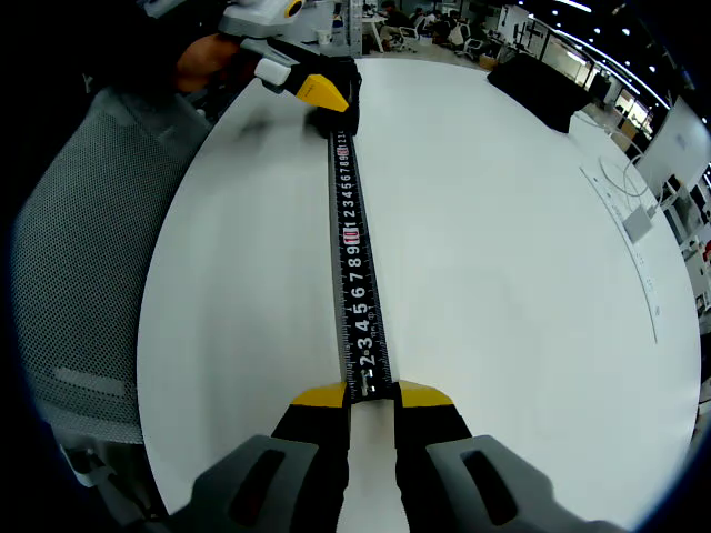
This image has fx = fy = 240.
Input: At what distance from the camera does the black tape blade at [353, 255] appear?
Output: About 146 mm
Input: Of the surface at [492, 195] and the surface at [341, 405], which lies nearer to the camera?
Output: The surface at [341, 405]
Input: What is the depth value of the surface at [526, 388]?
Output: About 119 mm
Input: In the actual world, the surface at [410, 304] is how far from the black tape blade at [353, 255]?
Output: About 47 mm
Input: Is the separation between the surface at [500, 317] and the camera under 70 mm?
Output: No
